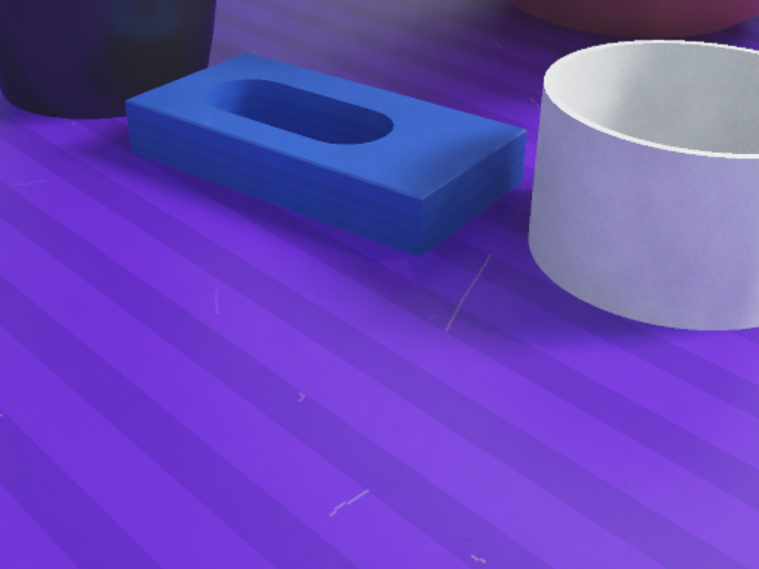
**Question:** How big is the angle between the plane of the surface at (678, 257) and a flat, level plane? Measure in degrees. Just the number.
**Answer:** 90

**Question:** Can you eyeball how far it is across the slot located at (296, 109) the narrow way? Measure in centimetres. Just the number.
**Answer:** 2.4

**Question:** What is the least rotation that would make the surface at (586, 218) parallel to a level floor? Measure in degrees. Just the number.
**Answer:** 90

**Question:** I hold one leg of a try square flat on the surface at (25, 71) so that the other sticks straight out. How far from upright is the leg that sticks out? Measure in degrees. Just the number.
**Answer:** 79

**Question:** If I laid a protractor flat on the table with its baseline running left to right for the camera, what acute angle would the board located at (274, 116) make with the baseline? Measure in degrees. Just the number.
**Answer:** 36

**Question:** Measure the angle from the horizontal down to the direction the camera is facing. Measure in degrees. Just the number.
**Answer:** 32

